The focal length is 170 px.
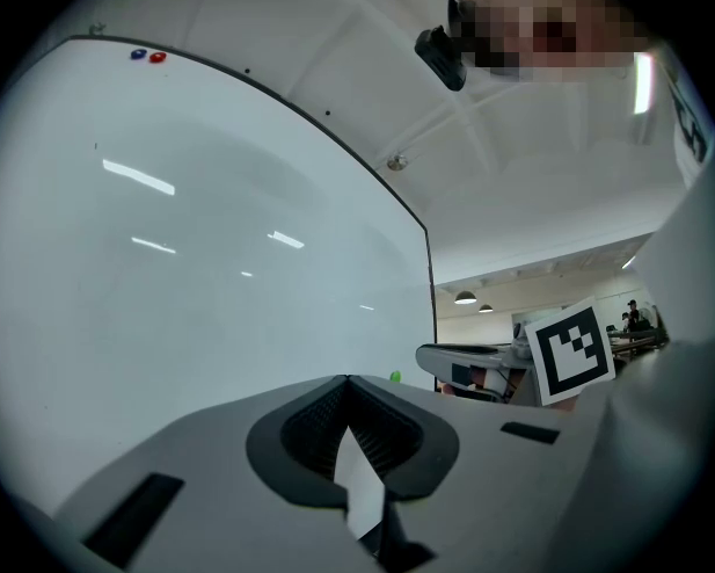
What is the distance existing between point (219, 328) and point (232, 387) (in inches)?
2.29

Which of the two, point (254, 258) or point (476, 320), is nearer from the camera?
point (254, 258)

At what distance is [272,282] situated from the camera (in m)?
0.182

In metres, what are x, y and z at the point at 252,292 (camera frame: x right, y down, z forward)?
(-0.108, 0.006, 0.163)

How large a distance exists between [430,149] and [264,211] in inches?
77.09

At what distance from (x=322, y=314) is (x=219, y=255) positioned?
0.454 ft

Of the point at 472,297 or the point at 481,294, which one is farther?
the point at 481,294

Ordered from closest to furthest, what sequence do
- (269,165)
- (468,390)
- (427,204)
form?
(468,390)
(269,165)
(427,204)

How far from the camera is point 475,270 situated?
218.0cm

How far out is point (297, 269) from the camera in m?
0.207

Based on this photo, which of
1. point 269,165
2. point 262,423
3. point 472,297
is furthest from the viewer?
point 472,297

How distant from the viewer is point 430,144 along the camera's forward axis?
4.533ft

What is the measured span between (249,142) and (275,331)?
24.8 cm

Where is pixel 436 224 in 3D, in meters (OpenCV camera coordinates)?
(1.317, -1.038, 2.709)

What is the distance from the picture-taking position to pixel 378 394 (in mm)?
77

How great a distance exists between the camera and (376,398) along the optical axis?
7.5 centimetres

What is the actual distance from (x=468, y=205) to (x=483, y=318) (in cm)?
411.9

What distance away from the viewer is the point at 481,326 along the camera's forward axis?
16.027ft

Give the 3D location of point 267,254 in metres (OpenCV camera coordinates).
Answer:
(-0.101, -0.036, 0.180)

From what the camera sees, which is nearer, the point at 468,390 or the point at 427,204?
the point at 468,390

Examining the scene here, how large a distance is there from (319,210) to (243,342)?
204 mm

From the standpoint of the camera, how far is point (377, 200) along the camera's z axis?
38.0 centimetres

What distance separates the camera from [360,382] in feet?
0.302
